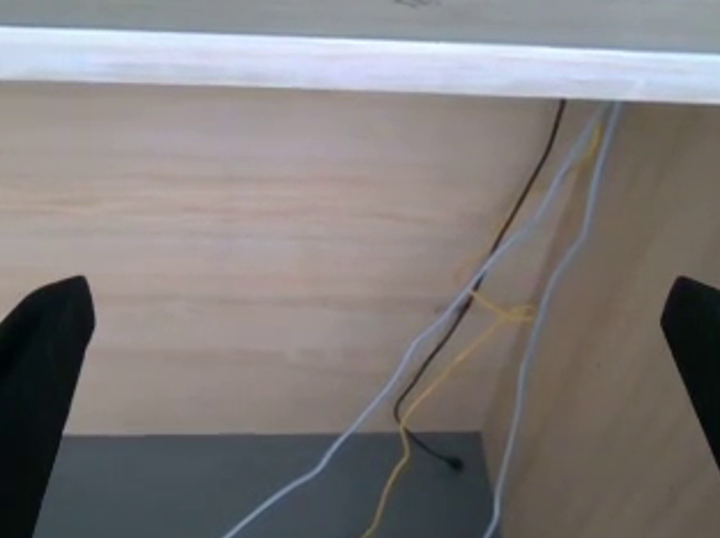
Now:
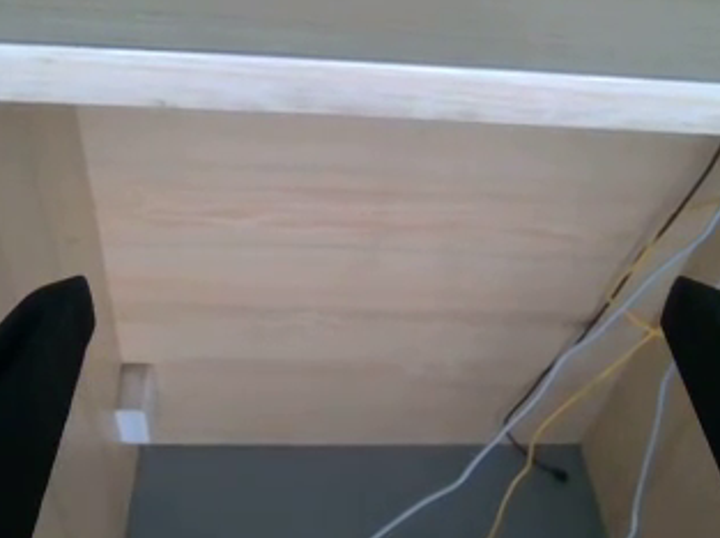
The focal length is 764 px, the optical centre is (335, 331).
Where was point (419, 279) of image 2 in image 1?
[279, 265]
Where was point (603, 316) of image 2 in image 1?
[474, 300]
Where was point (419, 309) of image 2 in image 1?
[286, 295]
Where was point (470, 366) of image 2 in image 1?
[350, 353]
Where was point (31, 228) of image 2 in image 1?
out of view
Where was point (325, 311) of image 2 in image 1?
[191, 298]
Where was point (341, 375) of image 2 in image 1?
[221, 364]
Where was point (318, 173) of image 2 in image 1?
[155, 159]
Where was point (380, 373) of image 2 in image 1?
[260, 361]
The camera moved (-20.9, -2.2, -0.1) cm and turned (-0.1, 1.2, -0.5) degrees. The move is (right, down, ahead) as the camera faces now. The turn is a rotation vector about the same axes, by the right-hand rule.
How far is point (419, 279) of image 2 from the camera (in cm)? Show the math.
In image 1: (279, 265)
Lens distortion: small
Corrected for the turn = (279, 265) rotated by (0.1, -1.2, 0.5) degrees = (263, 263)
Parallax in x = 263 - 419 = -156 px
Pixels from centre = 263 - 335 = -72 px
Depth = (focal length * move right - pixels from centre * move ahead) / parallax = (764 * (-20.9) - (-72) * (-0.1)) / (-156) = (-15967.6 - 7.2) / (-156) = -15974.8 / (-156) = 102.4 cm
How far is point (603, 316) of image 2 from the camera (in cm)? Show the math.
In image 1: (474, 300)
Lens distortion: small
Corrected for the turn = (474, 300) rotated by (0.1, -1.2, 0.5) degrees = (458, 300)
Parallax in x = 458 - 603 = -145 px
Pixels from centre = 458 - 335 = 123 px
Depth = (focal length * move right - pixels from centre * move ahead) / parallax = (764 * (-20.9) - 123 * (-0.1)) / (-145) = (-15967.6 - (-12.3)) / (-145) = -15955.3 / (-145) = 110.0 cm
